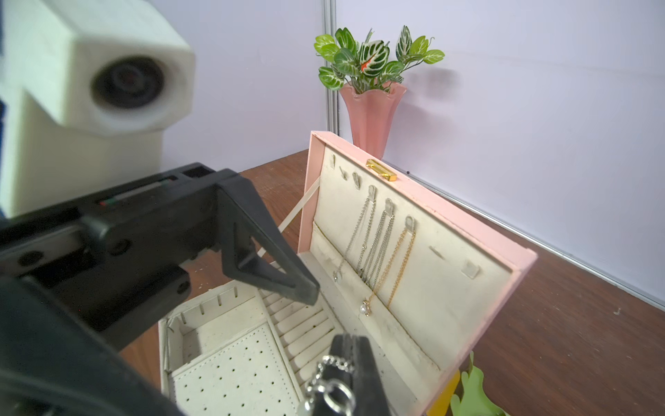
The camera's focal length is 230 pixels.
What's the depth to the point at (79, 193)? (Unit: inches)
The point at (79, 193) appears at a camera distance of 3.8 in.

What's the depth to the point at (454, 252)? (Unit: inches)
The point at (454, 252) appears at a camera distance of 6.8 in.

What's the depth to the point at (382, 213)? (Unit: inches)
The point at (382, 213) appears at a camera distance of 8.9 in.

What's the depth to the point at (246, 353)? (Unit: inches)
The point at (246, 353) appears at a camera distance of 10.7 in.

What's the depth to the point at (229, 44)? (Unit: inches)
The point at (229, 44) appears at a camera distance of 22.7 in.

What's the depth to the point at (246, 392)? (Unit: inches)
The point at (246, 392) appears at a camera distance of 9.7 in.

